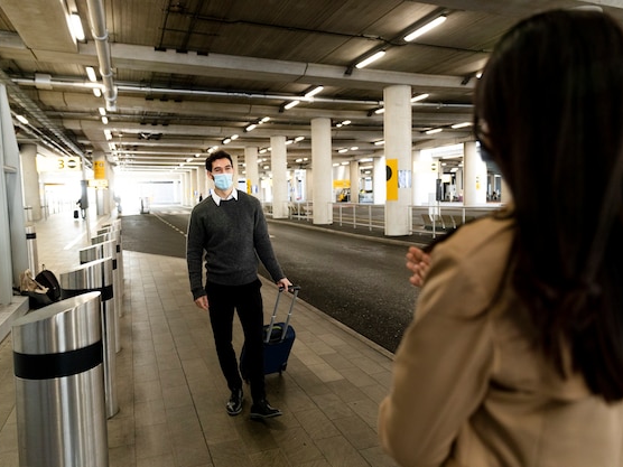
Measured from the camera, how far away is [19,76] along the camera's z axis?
16.7 meters

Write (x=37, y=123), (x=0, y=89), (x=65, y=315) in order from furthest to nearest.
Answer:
(x=37, y=123)
(x=0, y=89)
(x=65, y=315)

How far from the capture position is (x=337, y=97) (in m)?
21.8

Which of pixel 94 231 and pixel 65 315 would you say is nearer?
pixel 65 315

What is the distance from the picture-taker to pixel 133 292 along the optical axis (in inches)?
358

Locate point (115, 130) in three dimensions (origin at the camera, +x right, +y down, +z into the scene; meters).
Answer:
(-11.82, -6.23, 29.28)

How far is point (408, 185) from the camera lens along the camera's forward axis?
59.8 feet

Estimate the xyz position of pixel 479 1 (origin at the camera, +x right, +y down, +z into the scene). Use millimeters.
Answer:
(3226, -4466, 9259)

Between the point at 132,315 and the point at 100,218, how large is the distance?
108ft

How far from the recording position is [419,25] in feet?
40.7

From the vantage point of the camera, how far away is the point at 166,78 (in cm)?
1840

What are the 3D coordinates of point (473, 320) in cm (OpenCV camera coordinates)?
(29, 16, 86)

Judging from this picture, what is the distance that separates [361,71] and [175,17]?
704 centimetres

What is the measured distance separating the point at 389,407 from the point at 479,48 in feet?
51.6

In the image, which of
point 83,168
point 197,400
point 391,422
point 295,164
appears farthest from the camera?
point 295,164

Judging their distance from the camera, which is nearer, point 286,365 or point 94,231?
point 286,365

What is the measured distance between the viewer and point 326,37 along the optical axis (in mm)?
13395

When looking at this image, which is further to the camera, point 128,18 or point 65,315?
point 128,18

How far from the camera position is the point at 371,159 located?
56.5 m

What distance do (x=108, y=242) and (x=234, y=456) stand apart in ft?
12.9

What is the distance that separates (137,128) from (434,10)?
68.8 ft

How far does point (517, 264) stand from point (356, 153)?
50769 mm

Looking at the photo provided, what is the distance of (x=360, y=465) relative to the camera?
3185mm
